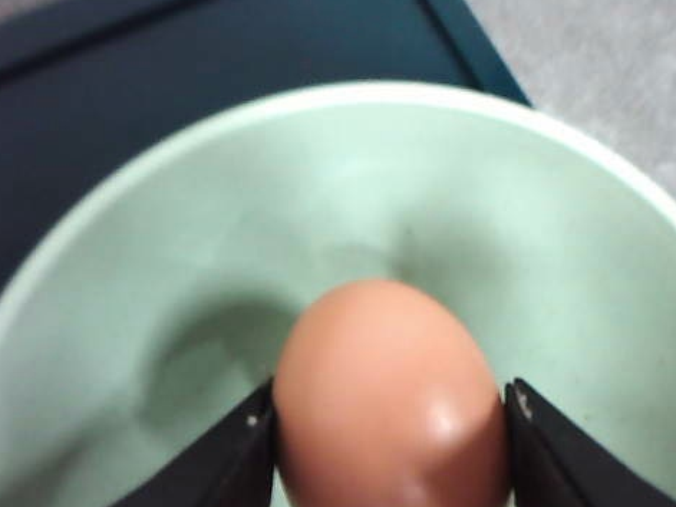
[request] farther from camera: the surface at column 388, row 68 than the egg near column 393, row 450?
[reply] yep
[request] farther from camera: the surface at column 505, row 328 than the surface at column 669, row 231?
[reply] yep
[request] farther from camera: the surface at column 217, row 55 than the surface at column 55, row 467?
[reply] yep
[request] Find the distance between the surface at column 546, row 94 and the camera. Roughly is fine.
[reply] 186 millimetres
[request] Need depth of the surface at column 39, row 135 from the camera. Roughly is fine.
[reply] 165 millimetres
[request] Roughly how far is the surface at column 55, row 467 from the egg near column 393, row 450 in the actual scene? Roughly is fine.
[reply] 55 millimetres
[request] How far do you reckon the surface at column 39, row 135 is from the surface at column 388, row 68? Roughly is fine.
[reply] 89 millimetres
